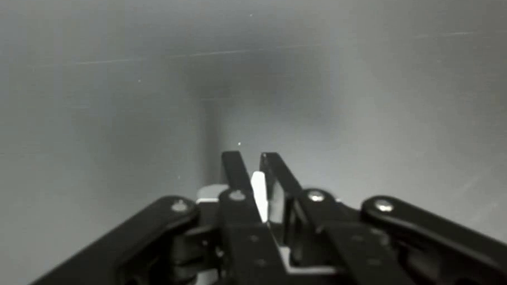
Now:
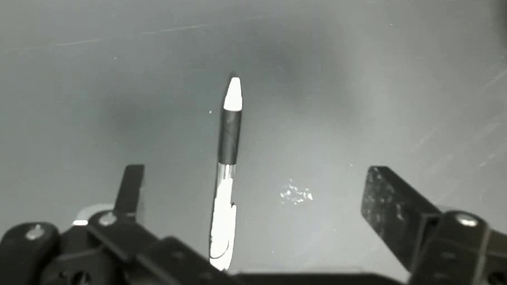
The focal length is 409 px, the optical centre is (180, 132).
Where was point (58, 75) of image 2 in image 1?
[75, 96]
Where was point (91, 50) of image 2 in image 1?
[113, 72]
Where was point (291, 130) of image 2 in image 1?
[325, 168]
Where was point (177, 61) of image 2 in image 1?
[206, 88]
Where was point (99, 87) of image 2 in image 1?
[118, 111]
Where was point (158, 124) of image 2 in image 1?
[180, 154]
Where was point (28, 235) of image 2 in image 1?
on the gripper
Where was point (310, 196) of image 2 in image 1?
hidden
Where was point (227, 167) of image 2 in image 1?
hidden
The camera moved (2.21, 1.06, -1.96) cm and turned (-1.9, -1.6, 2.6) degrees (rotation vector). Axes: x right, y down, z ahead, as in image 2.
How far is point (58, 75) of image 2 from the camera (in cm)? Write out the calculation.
Match in image 1: (75, 96)
Lens distortion: small
Without the rotation = (75, 96) rotated by (1.9, 1.6, -2.6) degrees = (85, 87)
Parallax in x = 85 − 58 = 27 px
Pixels from centre = 85 − 180 = -95 px
Depth = (focal length × move right − pixels from centre × move ahead) / parallax = (409 × 2.21 − (-95) × (-1.96)) / 27 = (903.89 − 186.2) / 27 = 717.69 / 27 = 26.6 cm
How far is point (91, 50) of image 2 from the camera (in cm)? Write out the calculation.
Match in image 1: (113, 72)
Lens distortion: small
Without the rotation = (113, 72) rotated by (1.9, 1.6, -2.6) degrees = (121, 61)
Parallax in x = 121 − 91 = 30 px
Pixels from centre = 121 − 180 = -59 px
Depth = (focal length × move right − pixels from centre × move ahead) / parallax = (409 × 2.21 − (-59) × (-1.96)) / 30 = (903.89 − 115.64) / 30 = 788.25 / 30 = 26.3 cm
